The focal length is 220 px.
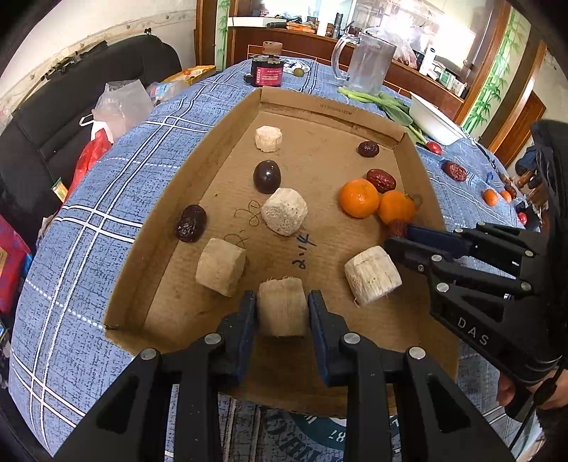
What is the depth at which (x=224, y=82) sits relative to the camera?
0.988 ft

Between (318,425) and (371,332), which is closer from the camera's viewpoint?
(318,425)

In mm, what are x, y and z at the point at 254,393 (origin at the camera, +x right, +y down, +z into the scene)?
(-13, 67, 77)

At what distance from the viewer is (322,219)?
17.1 centimetres

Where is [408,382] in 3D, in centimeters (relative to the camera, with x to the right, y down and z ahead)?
(4.2, 4.8, 5.3)

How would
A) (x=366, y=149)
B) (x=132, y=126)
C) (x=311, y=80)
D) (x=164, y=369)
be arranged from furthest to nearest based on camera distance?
(x=132, y=126) → (x=311, y=80) → (x=366, y=149) → (x=164, y=369)

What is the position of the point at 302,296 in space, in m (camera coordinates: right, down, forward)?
(0.010, 0.030, 0.111)

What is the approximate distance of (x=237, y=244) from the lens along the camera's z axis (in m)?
0.150

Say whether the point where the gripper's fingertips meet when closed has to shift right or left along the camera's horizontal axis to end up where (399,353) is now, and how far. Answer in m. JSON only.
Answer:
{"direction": "right", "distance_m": 0.046}

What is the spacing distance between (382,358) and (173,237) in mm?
142

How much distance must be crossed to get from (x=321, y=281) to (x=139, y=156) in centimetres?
21.8

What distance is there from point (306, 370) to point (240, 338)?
0.194ft

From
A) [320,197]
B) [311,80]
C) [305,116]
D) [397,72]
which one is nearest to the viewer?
[320,197]

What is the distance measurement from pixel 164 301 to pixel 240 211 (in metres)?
0.087

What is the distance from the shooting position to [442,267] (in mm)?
98

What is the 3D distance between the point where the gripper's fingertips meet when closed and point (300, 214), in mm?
54

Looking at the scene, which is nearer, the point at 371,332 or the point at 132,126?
the point at 371,332

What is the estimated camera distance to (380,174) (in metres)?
0.192

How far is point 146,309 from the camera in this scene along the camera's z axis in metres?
0.114

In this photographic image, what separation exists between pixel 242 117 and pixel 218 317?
0.201 m

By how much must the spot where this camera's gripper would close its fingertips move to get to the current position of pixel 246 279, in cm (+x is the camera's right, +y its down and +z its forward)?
(-2.3, -0.9, 0.6)

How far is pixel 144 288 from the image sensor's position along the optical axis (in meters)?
0.112

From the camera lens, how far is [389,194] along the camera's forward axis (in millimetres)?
165

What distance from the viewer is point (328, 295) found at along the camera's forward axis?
138 millimetres

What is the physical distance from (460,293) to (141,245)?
171mm

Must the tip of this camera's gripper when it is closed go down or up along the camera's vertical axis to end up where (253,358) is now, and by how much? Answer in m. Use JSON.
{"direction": "down", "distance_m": 0.034}
